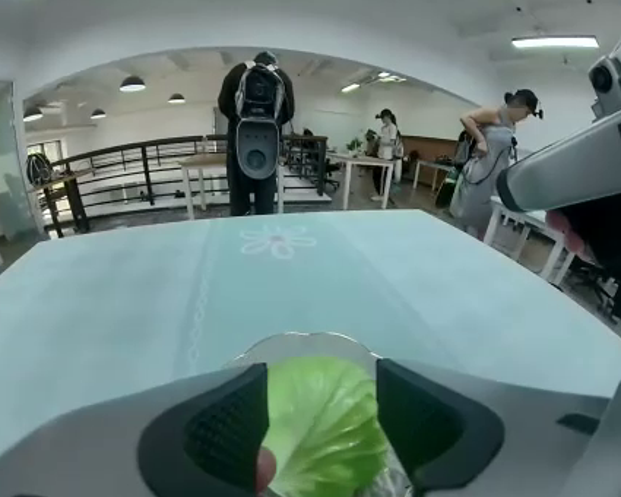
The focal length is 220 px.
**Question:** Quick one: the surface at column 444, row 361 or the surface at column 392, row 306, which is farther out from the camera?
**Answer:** the surface at column 392, row 306

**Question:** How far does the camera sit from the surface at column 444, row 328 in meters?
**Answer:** 0.243 m

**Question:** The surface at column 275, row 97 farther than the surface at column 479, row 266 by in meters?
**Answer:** 0.906 m

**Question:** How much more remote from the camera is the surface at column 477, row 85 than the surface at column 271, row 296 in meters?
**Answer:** 2.404 m

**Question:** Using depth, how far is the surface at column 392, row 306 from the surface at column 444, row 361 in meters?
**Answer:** 0.099 m

